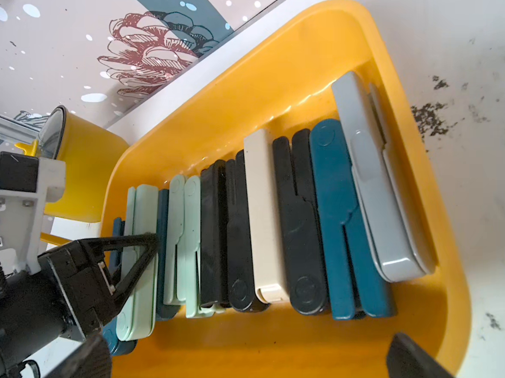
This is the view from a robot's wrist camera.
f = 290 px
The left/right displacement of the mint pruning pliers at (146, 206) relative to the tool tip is 11.8 cm to the left.
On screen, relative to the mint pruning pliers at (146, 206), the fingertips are lower.
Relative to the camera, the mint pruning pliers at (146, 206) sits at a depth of 32.8 cm.
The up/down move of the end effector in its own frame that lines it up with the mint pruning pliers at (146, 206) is 7.9 cm down.
